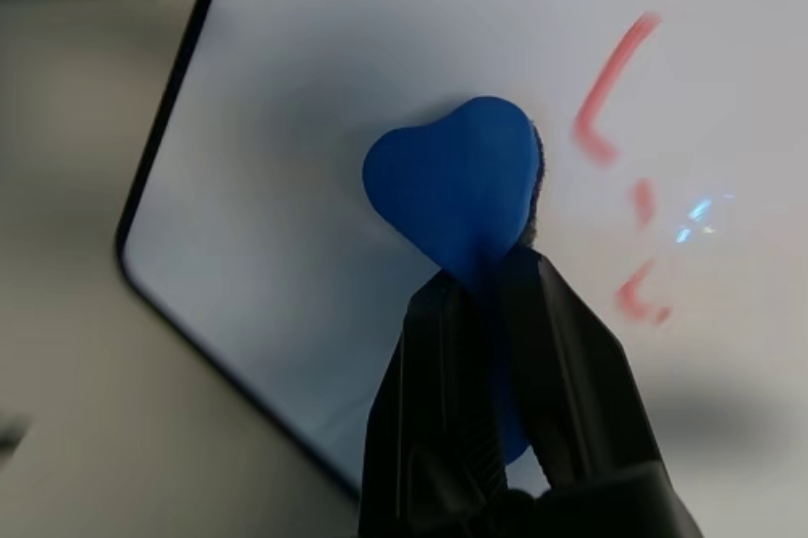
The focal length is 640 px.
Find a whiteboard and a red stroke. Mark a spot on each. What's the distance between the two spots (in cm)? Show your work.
Whiteboard: pixel (383, 26), depth ≈ 16.1 cm
Red stroke: pixel (645, 205), depth ≈ 14.6 cm
Gap in the image plane ≈ 7.7 cm
Depth gap = 16.1 − 14.6 = 1.5 cm
Straight-line distance = √(gap in the image plane² + depth gap²) = √(7.7² + 1.5²) = 7.8 cm
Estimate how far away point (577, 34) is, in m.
0.146
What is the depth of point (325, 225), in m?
0.175
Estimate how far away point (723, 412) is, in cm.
14.7
